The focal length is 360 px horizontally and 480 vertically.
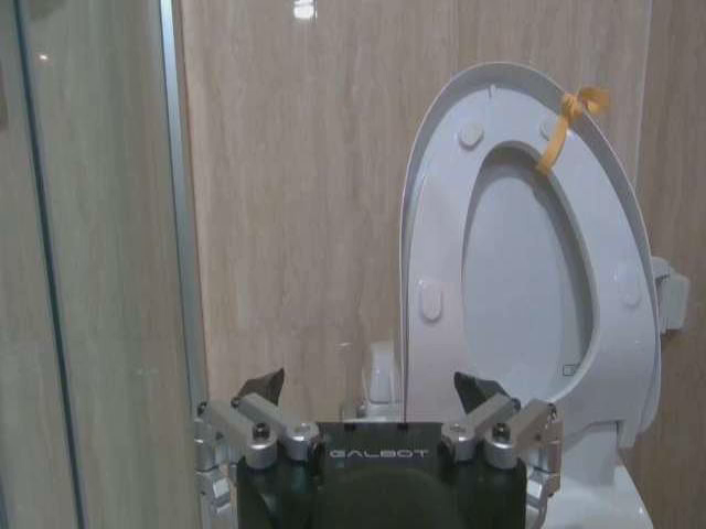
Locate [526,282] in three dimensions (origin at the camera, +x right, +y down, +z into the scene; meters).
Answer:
(0.285, 0.014, 0.584)

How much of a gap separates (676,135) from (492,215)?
1.827 ft

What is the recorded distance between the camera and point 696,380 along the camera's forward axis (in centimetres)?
74.7

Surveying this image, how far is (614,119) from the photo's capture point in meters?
0.825

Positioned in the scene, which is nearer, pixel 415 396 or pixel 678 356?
pixel 415 396

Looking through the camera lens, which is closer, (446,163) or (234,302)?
(446,163)

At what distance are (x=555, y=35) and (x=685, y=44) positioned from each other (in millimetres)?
262

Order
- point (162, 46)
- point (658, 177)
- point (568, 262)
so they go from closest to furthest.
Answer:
point (568, 262), point (162, 46), point (658, 177)

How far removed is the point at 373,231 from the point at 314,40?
1.135 ft

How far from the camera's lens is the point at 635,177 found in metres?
0.831

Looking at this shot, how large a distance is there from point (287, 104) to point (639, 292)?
0.704 meters

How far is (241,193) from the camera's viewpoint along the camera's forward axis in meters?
0.796

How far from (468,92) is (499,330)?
298 millimetres

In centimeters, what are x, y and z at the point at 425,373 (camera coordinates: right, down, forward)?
(9.8, 10.5, 49.2)

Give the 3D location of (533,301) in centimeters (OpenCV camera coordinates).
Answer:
(29.5, 3.7, 58.3)

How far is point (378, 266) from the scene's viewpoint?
2.735 ft

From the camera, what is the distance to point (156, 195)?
68.8 centimetres

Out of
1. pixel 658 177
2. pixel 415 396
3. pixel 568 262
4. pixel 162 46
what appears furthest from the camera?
pixel 658 177

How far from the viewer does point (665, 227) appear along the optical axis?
812 millimetres

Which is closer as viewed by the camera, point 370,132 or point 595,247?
point 595,247

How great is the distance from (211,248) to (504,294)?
61.0 centimetres

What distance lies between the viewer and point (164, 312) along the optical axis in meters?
0.716

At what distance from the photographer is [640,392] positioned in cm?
50.9
